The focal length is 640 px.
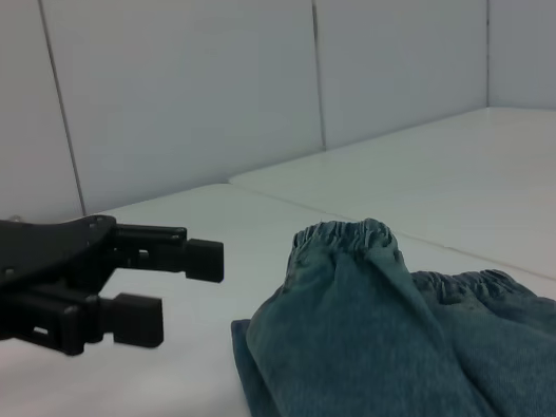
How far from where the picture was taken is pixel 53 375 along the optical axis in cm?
44.9

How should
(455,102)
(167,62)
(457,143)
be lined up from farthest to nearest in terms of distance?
1. (455,102)
2. (457,143)
3. (167,62)

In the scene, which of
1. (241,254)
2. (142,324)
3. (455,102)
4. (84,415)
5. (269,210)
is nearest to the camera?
(142,324)

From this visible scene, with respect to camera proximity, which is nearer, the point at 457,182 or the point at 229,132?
the point at 457,182

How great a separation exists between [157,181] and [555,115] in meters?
0.664

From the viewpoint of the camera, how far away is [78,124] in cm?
82.0

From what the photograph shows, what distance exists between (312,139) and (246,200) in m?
0.236

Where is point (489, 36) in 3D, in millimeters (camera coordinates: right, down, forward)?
(374, -306, 1146)

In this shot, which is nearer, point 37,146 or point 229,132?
point 37,146

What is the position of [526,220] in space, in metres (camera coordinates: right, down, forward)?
(0.244, 0.011, 0.636)

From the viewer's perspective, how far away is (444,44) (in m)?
1.099

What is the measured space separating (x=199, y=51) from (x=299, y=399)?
2.091 feet

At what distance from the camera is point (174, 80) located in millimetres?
870

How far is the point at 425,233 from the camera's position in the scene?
0.631 metres

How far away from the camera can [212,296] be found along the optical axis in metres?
0.547

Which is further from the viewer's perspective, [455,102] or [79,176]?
[455,102]

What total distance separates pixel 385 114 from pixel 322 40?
18.0 cm

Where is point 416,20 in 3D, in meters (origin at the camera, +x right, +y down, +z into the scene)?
(0.226, -0.308, 1.054)

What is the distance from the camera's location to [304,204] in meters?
0.769

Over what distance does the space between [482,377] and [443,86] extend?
86.3 cm

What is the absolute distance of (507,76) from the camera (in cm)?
114.1

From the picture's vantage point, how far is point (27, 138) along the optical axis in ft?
2.605

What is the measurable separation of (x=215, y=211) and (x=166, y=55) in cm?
23.4
